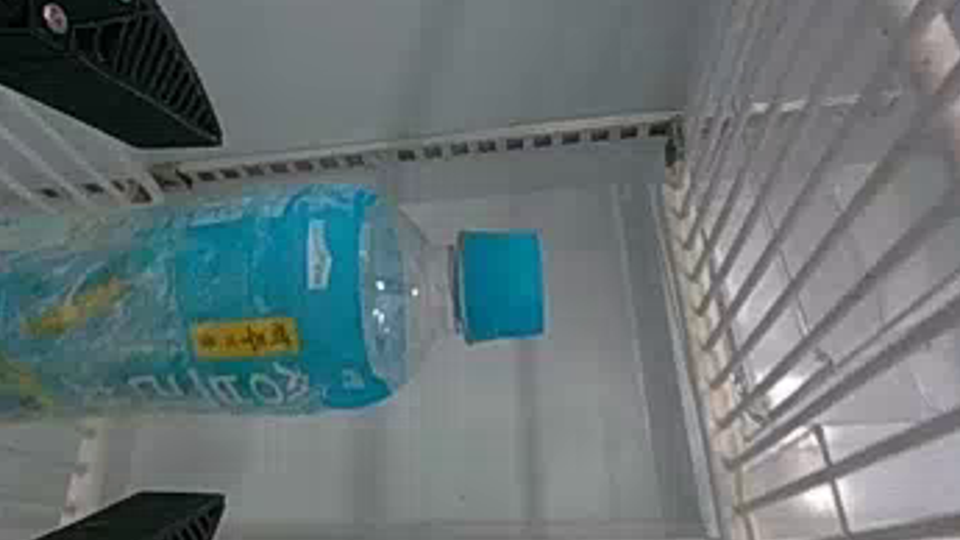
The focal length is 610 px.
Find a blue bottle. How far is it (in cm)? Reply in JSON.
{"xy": [268, 302], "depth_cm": 15.0}
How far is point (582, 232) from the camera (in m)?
0.324
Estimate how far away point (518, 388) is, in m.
0.303
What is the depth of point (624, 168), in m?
0.312
